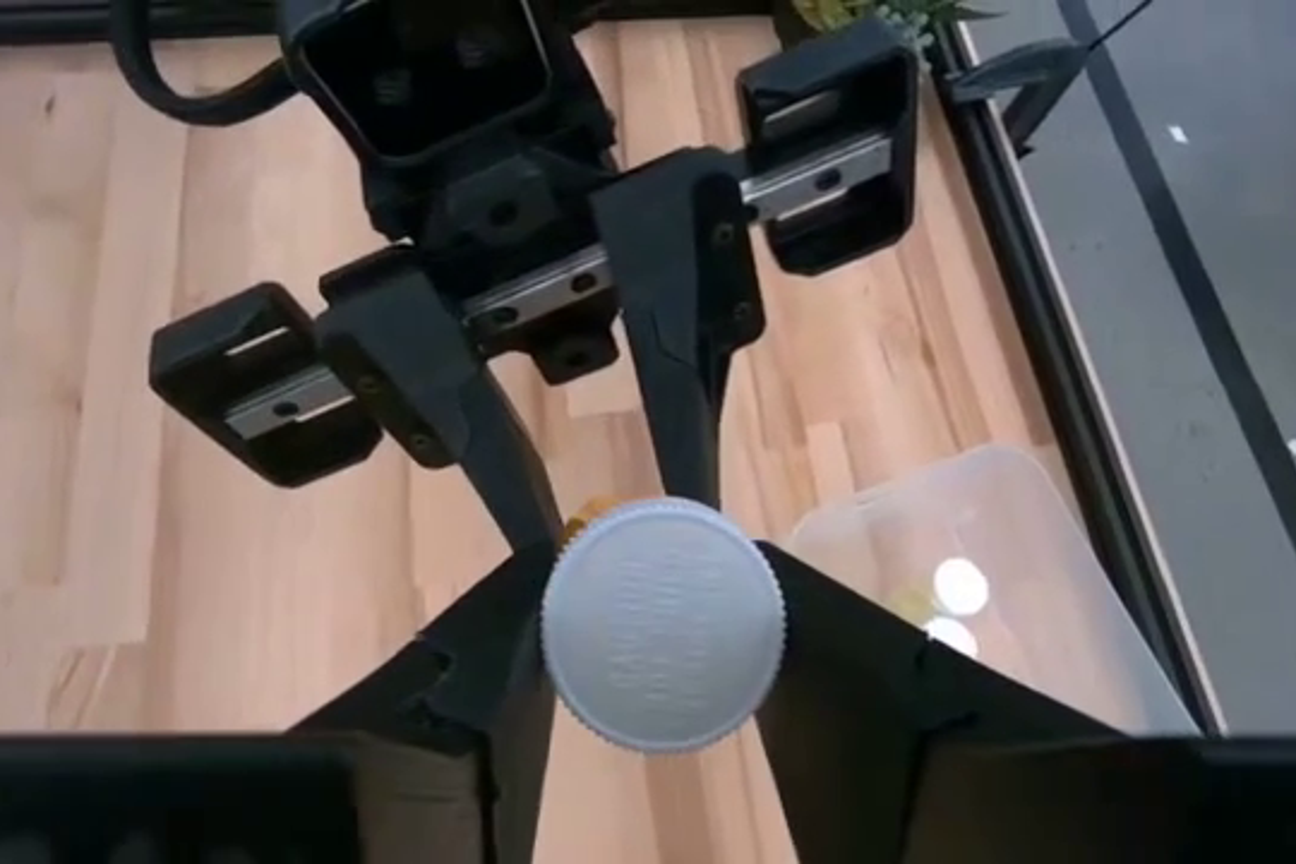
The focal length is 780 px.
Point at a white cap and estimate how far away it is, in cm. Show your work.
Location: (666, 610)
Edge pixels: (663, 500), (663, 752)
Apparent size = 752 − 500 = 252 px
Real size ≈ 2.6 cm
Distance from the camera = focal length × real size / apparent size = 780 × 2.6 / 252 = 8.0 cm
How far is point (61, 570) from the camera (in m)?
0.408
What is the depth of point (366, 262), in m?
0.168
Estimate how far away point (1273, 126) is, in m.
1.755
